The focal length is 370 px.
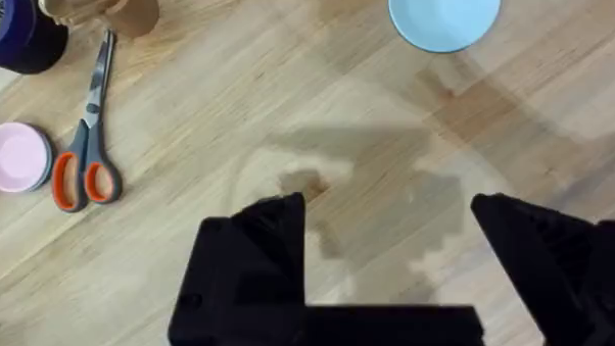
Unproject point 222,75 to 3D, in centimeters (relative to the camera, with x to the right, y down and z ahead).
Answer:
(-9.6, -11.0, 41.8)

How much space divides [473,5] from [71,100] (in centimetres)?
46.0

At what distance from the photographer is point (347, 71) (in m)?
0.408

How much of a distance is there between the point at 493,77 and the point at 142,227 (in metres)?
0.420

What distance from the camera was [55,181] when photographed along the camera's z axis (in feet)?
1.367

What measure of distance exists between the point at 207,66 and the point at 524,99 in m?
0.345

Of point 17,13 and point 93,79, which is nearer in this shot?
point 17,13

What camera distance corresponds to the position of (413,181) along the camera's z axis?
402 millimetres

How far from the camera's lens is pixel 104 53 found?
0.422m

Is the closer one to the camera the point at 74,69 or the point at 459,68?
the point at 459,68

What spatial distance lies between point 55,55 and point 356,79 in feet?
1.128

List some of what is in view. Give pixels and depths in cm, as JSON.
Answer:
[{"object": "small pink dish", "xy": [13, 155], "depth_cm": 42.4}]

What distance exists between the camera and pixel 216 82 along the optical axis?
419 mm

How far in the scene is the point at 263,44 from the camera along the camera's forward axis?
0.415 meters

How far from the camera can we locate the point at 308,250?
0.409m

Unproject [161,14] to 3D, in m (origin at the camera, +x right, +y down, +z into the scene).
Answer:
(-0.166, -0.181, 0.425)

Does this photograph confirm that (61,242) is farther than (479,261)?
Yes

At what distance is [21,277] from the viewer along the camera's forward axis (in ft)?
1.418
